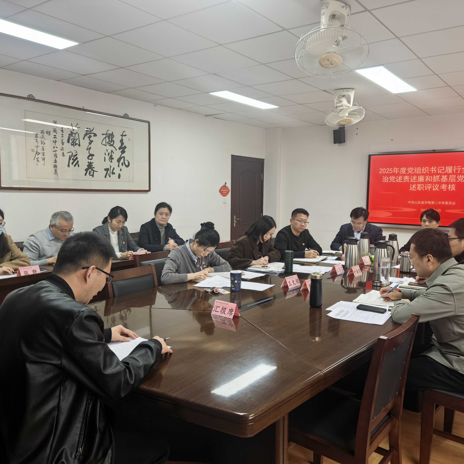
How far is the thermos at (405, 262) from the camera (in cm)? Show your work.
Opposite edges: (406, 251), (406, 272)
Physical span across the line of sight ~ 18.7 cm
Span in pixels = 272 - 251 = 21 px
Focal length ~ 430 px
Distance = focal length * physical span / span in pixels = 430 * 18.7 / 21 = 382.9 cm
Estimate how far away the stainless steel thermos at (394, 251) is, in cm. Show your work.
Opposite edges: (391, 233), (396, 264)
Physical span across the line of sight ~ 30.9 cm
Span in pixels = sqrt((396 - 391)**2 + (264 - 233)**2) = 31 px
Distance = focal length * physical span / span in pixels = 430 * 30.9 / 31 = 428.6 cm
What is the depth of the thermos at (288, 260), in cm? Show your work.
Opposite edges: (289, 250), (288, 273)
Physical span across the line of sight ~ 19.6 cm
Span in pixels = sqrt((289 - 288)**2 + (273 - 250)**2) = 23 px
Distance = focal length * physical span / span in pixels = 430 * 19.6 / 23 = 366.4 cm
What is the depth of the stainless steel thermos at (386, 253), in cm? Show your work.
Opposite edges: (384, 240), (377, 274)
Physical span across the line of sight ~ 29.6 cm
Span in pixels = sqrt((384 - 377)**2 + (274 - 240)**2) = 35 px
Distance = focal length * physical span / span in pixels = 430 * 29.6 / 35 = 363.7 cm
